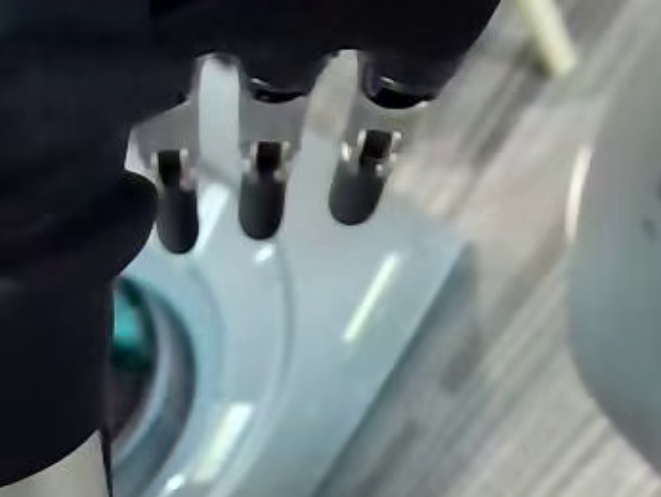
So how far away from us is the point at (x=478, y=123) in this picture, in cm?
I'd estimate 77.0 cm.
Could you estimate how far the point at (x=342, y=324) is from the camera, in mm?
It's about 585 mm away.
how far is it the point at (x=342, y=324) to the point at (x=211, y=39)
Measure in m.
The distance is about 0.520 m.
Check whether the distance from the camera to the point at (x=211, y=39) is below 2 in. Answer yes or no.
no
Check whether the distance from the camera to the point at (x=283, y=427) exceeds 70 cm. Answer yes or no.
no
